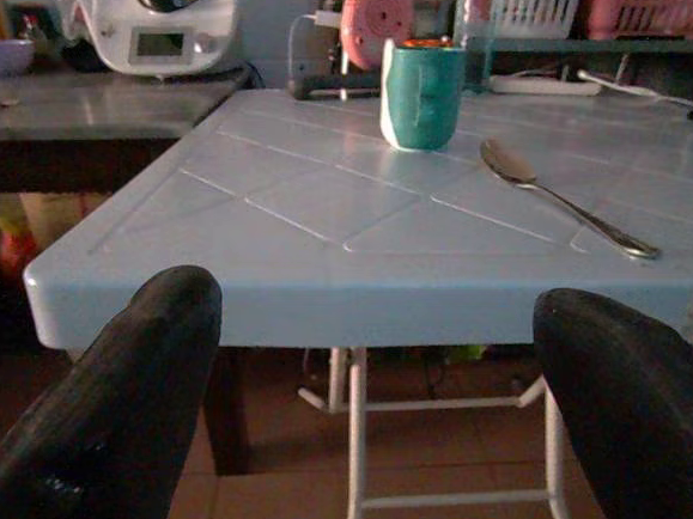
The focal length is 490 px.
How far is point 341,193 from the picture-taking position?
1.207 ft

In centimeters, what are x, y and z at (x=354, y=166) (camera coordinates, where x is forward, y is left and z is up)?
(43.1, -0.7, 8.2)

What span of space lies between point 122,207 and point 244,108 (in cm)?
42.6

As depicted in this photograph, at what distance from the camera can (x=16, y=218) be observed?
3.895 ft

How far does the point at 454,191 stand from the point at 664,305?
0.167 m

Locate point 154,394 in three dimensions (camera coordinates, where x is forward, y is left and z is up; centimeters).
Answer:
(6.9, 2.8, -2.0)

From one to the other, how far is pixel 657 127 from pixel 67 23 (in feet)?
3.984

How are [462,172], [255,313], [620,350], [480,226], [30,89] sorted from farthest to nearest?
[30,89] > [462,172] > [480,226] > [255,313] > [620,350]

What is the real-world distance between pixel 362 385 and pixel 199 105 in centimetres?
49.7

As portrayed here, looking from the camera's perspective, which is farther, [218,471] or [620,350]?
[218,471]

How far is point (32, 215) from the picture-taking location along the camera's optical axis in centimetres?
113.9

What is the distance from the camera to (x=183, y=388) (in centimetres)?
8.0

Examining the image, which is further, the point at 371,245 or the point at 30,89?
the point at 30,89

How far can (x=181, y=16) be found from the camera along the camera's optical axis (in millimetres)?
941

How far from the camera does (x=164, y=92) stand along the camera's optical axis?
0.816 metres

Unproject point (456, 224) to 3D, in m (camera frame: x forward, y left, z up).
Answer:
(0.315, -0.071, 0.023)

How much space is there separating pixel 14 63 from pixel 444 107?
1021 millimetres

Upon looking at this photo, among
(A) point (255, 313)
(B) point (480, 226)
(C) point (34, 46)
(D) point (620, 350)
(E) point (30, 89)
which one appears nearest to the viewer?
(D) point (620, 350)

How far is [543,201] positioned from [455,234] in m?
0.102

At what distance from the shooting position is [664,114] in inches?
27.44

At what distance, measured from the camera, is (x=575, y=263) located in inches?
10.52

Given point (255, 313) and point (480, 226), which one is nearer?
point (255, 313)

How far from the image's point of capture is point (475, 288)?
0.805ft
